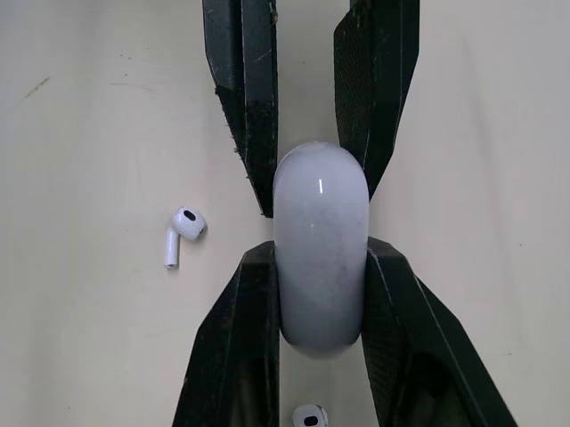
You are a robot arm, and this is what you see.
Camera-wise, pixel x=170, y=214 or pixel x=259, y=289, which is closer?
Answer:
pixel x=259, y=289
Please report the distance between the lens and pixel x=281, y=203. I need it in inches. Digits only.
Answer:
2.9
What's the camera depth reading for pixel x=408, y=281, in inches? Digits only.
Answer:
2.7
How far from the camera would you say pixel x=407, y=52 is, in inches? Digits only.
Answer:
3.2
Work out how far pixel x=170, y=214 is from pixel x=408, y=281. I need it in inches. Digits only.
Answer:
5.3
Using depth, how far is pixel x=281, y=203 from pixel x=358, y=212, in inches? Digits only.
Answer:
0.6
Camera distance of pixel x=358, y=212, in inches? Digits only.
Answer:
2.8
